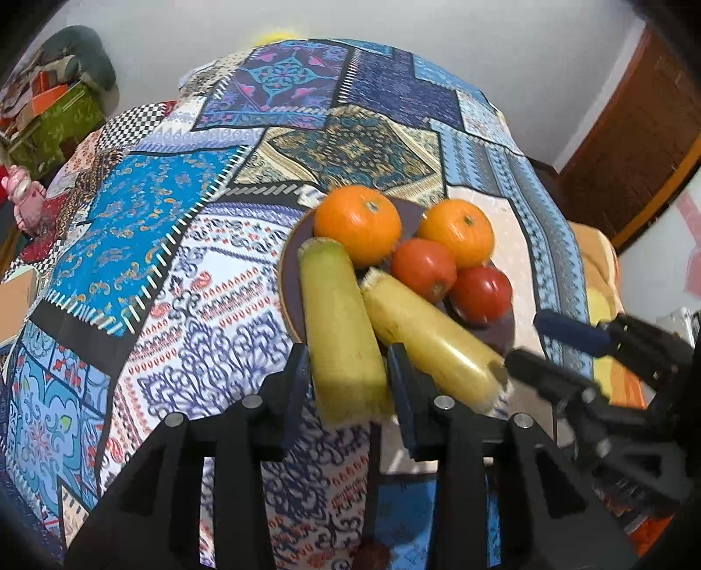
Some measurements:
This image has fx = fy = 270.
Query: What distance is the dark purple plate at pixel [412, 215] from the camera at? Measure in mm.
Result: 240 millimetres
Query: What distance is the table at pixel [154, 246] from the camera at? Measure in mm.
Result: 180 millimetres
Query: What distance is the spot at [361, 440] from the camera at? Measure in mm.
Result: 136 millimetres
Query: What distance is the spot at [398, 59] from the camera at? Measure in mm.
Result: 418 millimetres
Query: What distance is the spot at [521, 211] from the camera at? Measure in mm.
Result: 282 millimetres
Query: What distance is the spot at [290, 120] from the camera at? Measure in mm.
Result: 306 millimetres
